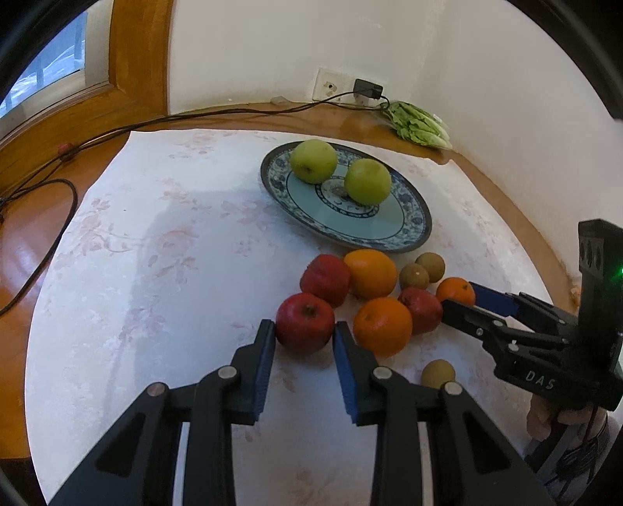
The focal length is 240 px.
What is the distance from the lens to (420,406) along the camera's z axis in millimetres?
63

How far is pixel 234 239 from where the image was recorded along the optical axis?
0.554 ft

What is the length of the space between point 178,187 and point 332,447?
232mm

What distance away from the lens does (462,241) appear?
245 millimetres

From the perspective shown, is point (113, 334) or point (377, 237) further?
point (377, 237)

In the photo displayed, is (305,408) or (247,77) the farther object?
(247,77)

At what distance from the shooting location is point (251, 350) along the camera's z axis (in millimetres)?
93

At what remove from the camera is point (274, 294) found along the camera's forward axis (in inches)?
5.91

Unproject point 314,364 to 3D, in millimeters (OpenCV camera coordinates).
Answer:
(6, 55, 128)

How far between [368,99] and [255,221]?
60.0cm

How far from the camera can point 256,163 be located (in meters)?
0.241

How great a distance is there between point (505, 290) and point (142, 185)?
1.367 ft

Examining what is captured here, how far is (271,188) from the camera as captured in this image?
192 mm

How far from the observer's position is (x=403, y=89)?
57.6cm

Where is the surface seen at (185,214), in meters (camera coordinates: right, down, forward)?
(-0.095, -0.042, 0.173)

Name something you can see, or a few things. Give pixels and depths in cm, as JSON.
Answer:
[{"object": "flowered tablecloth", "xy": [156, 273], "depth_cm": 13.8}, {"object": "small brown fruit", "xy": [438, 374], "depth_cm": 12.0}, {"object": "blue patterned plate", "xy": [409, 230], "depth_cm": 21.3}, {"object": "red apple", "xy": [306, 328], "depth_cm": 10.9}]

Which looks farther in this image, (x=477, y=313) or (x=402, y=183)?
(x=402, y=183)

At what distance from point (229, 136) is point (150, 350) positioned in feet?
0.922
